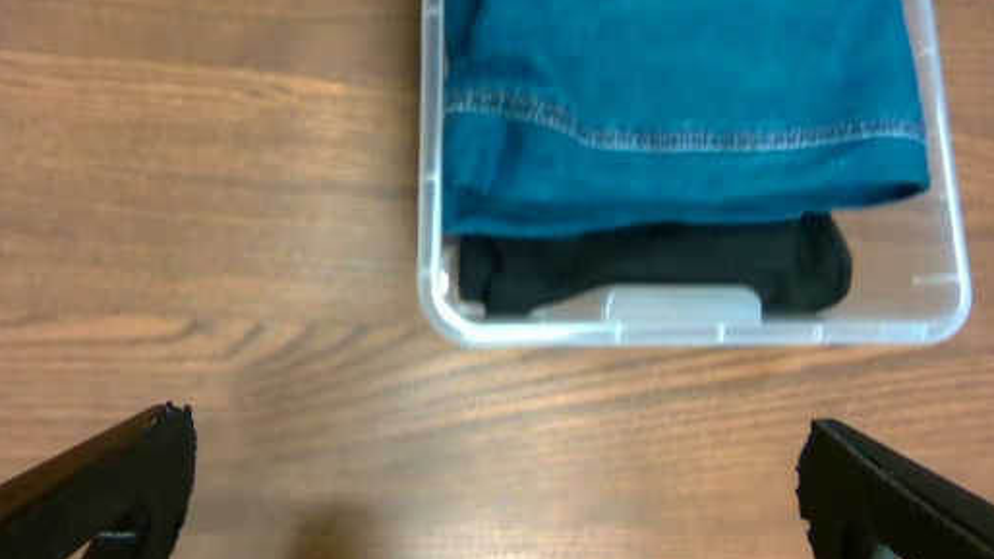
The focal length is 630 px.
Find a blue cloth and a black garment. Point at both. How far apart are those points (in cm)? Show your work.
Blue cloth: at (681, 74), depth ~ 32.3 cm
Black garment: at (786, 258), depth ~ 36.4 cm
Gap across the image ~ 12.2 cm
Depth gap = 36.4 - 32.3 = 4.1 cm
Total distance = sqrt(gap across the image**2 + depth gap**2) = sqrt(12.2**2 + 4.1**2) = 12.9 cm
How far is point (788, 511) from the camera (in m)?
0.42
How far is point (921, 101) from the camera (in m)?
0.33
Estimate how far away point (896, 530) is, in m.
0.07
